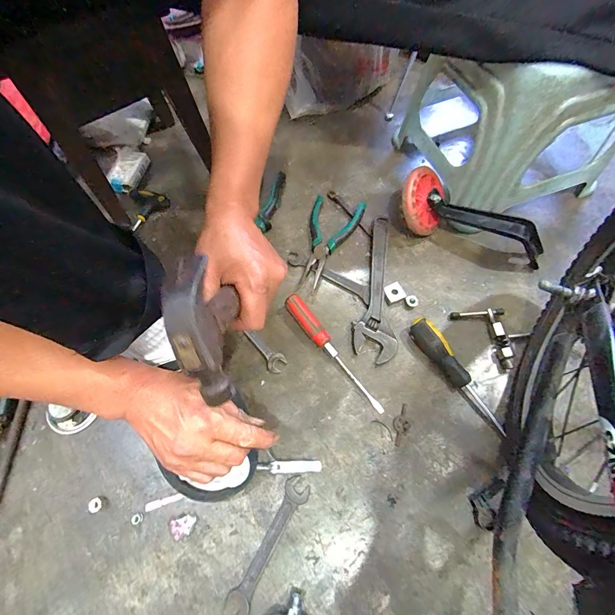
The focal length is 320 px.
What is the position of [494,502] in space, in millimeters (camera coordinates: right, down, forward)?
(212, 221, 365)

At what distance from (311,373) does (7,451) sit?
0.41 m

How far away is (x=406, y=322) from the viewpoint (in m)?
0.48

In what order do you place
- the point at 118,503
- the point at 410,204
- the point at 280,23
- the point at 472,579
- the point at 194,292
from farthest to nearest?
the point at 410,204, the point at 118,503, the point at 472,579, the point at 280,23, the point at 194,292

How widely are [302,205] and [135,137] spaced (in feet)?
1.25

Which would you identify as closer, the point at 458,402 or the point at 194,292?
the point at 194,292

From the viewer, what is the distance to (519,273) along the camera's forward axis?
1.669 ft

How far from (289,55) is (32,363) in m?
0.35

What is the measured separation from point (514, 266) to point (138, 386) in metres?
0.55

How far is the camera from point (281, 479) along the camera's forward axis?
1.295 ft

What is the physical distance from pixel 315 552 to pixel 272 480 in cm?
8.8

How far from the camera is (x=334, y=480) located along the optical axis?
39.3cm

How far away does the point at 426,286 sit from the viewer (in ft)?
1.65

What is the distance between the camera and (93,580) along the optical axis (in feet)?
1.18

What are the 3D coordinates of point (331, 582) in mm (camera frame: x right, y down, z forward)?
(26, 299, 351)

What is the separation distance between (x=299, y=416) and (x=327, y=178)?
1.424 ft

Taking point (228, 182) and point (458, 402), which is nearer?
point (228, 182)

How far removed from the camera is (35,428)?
0.43 meters

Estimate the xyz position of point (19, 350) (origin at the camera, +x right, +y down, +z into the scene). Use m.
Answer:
(-0.223, 0.033, 0.250)

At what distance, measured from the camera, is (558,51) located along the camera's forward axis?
370mm

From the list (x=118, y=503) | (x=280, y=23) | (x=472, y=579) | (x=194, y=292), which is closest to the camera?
(x=194, y=292)

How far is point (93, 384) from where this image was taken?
28.9cm

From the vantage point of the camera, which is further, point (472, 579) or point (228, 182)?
point (472, 579)
